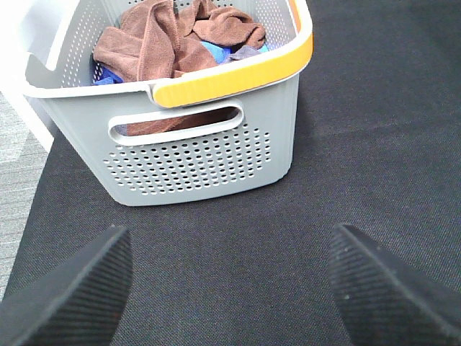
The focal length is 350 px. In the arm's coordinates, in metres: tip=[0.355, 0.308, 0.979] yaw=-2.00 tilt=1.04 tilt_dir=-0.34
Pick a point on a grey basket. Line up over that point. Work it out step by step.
Grey basket: pixel (202, 161)
Where the gripper would land: below the picture
Gap right in the picture ≈ -0.048 m
Gap up in the picture ≈ 0.176 m
Picture right, in the arm's axes = (cos(yaw), sin(yaw)) = (cos(-2.00), sin(-2.00)) = (-0.416, -0.909)
Picture up, in the arm's axes = (-sin(yaw), cos(yaw)) = (0.909, -0.416)
Move = gap right × picture right + gap up × picture up = -0.048 × (-0.416, -0.909) + 0.176 × (0.909, -0.416) = (0.180, -0.030) m
New position = tip + move = (0.355, 0.308) + (0.180, -0.030) = (0.535, 0.278) m
Length of the move = √(0.180² + (-0.030)²) = 0.182 m
Lined up before the move (within 0.02 m)? 0.182 ≥ 0.02, so no
